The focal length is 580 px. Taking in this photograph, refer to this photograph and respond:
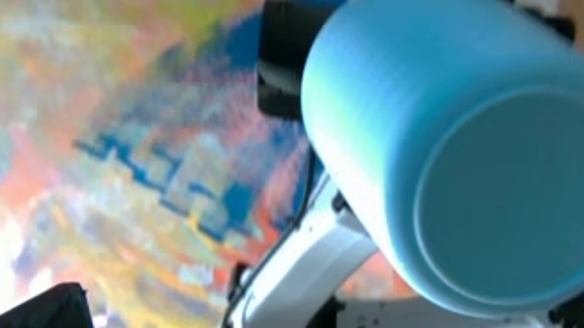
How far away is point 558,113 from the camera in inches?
3.79

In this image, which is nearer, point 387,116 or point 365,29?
point 387,116

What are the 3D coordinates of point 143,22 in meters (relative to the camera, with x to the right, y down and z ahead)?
(-0.251, -0.244, 1.017)

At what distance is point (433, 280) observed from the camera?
0.360 ft

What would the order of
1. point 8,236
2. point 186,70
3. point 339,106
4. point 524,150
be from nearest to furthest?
point 524,150
point 339,106
point 186,70
point 8,236

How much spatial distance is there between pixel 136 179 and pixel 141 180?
10mm

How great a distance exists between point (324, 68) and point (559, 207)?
2.86 inches

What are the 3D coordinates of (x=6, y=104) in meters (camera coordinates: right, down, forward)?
(-0.512, -0.112, 1.121)

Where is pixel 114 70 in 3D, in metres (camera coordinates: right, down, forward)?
(-0.308, -0.168, 1.065)

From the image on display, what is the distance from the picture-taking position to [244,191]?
1.16 metres

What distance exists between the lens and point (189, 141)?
1118 mm

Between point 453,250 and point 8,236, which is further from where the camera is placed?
point 8,236

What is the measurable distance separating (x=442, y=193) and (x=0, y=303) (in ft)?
4.73

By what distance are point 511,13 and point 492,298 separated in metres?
0.07

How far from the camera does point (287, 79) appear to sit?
0.32m

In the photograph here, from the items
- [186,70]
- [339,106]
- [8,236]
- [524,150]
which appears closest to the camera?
[524,150]

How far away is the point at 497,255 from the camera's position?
10.8 centimetres

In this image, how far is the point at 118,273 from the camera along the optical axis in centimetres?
129.0

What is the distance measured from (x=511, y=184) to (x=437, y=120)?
1.9 centimetres

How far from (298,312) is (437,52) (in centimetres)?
37.5

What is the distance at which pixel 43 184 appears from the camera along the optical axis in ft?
3.93

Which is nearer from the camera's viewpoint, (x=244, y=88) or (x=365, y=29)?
(x=365, y=29)

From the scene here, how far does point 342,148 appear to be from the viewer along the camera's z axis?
0.13 meters
